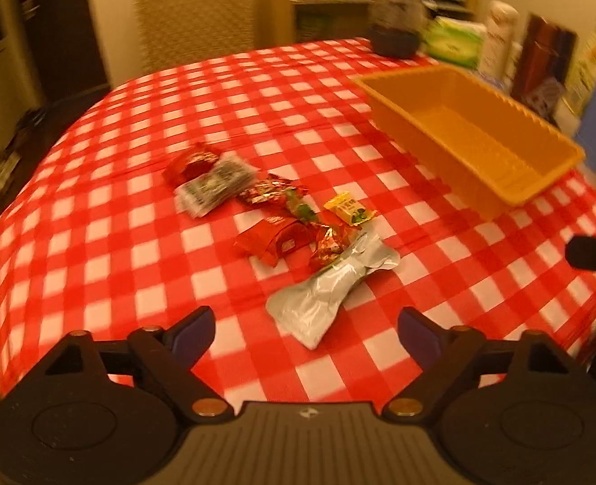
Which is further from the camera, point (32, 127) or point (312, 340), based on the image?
point (32, 127)

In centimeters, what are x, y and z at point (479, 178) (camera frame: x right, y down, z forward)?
(16.6, -5.8, 27.1)

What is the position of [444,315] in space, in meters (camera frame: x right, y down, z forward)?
(0.119, 0.060, 0.252)

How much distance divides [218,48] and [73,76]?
7.135ft

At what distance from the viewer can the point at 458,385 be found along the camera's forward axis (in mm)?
69

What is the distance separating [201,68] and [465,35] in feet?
1.964

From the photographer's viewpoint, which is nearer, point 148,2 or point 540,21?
point 540,21

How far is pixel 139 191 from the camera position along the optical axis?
0.356m

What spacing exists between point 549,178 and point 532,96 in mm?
310

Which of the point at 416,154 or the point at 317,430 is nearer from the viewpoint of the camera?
the point at 317,430

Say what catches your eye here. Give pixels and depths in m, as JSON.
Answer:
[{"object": "foil-wrapped sweet", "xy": [271, 190], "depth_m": 0.330}, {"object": "red packet", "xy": [271, 240], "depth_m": 0.277}, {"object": "silver pouch", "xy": [332, 289], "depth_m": 0.249}, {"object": "small yellow sachet", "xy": [349, 210], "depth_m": 0.316}, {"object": "grey-and-white packet", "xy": [216, 185], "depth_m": 0.328}]

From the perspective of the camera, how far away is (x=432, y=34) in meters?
0.628

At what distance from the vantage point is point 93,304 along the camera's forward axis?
10.31 inches

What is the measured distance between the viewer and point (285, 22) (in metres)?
1.012

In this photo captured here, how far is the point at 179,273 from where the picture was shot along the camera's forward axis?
28.6 cm

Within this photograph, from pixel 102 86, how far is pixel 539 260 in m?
3.241

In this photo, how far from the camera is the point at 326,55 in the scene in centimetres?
62.7

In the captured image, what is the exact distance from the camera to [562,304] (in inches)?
9.65
